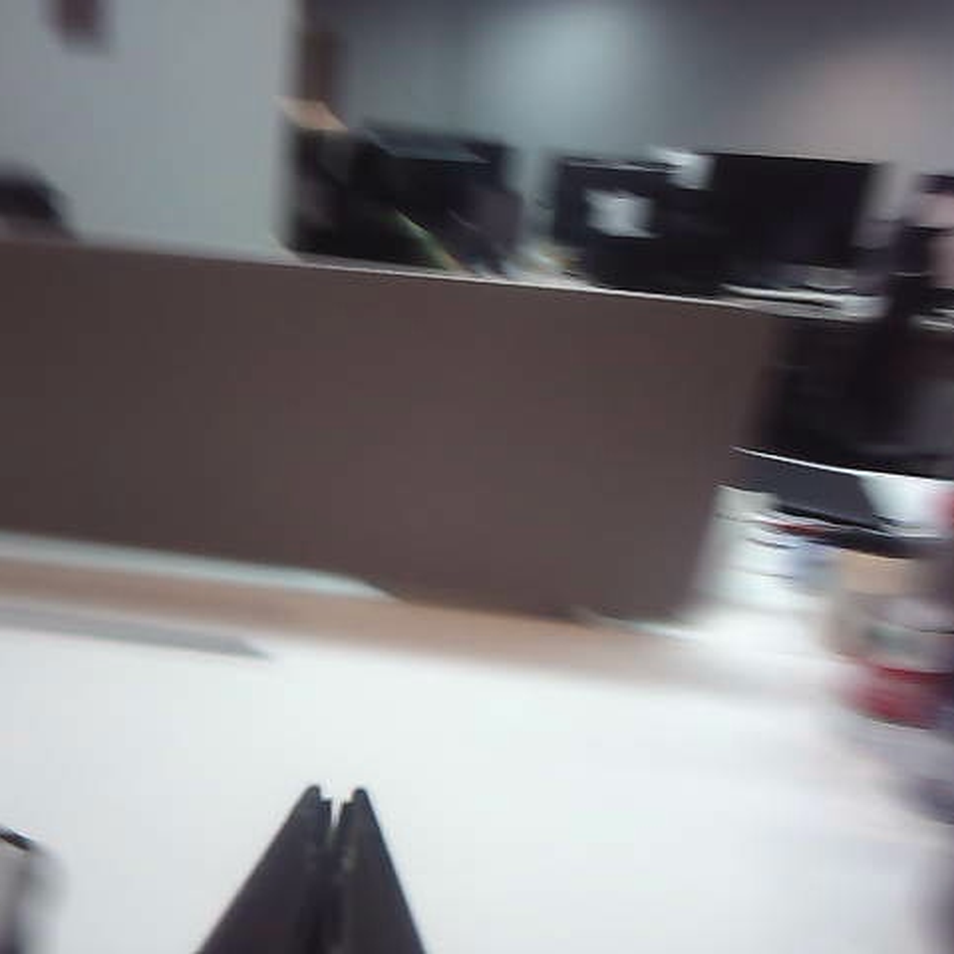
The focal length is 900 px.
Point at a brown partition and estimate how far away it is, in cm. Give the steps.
Pixel: (271, 416)
Edge pixels: (277, 565), (305, 264)
Apparent size = sqrt((305 - 277)^2 + (565 - 264)^2) = 302 px
Actual size ≈ 31.2 cm
Distance = focal length * actual size / apparent size = 900 * 31.2 / 302 = 93.0 cm
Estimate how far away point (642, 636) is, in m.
0.911
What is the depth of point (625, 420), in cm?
84.4
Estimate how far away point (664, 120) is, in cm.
445.3
